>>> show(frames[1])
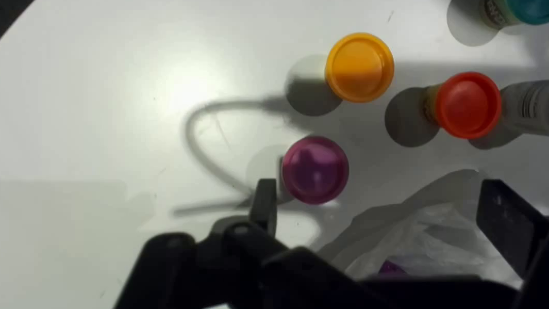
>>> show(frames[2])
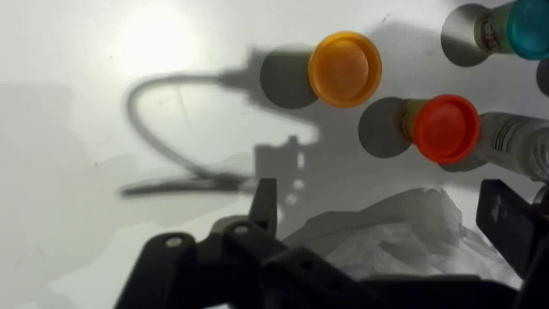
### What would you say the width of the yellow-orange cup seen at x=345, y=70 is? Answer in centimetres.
5.0

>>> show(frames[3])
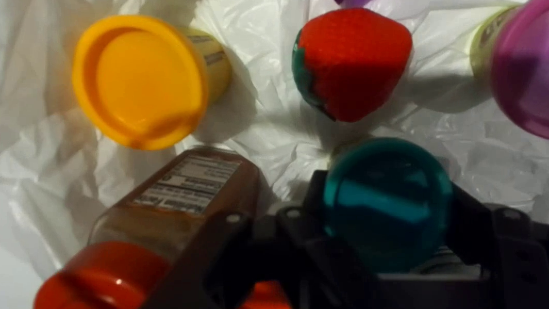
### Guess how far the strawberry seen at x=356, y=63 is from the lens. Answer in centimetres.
14.3

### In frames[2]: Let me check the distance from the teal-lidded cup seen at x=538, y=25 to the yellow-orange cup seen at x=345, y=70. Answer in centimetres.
15.3

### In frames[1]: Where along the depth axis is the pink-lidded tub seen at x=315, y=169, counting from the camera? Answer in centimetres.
28.4

